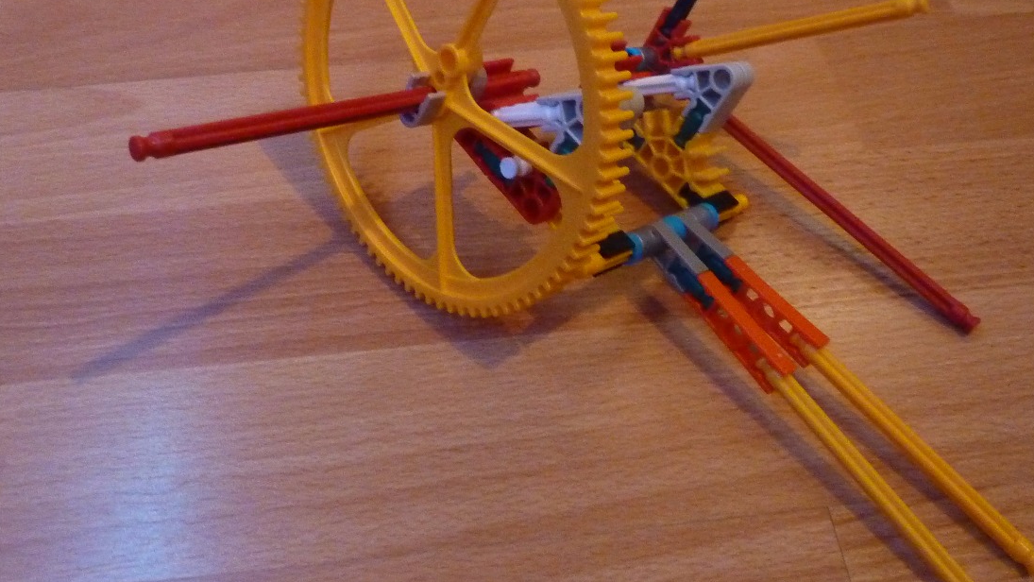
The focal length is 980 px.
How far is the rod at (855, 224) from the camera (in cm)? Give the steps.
Edges: (726, 122), (975, 329)
Real size ≈ 10.8 cm
Apparent size = √((975 − 726)² + (329 − 122)²) = 324 px
Depth = focal length × real size ÷ apparent size = 980 × 10.8 ÷ 324 = 32.7 cm
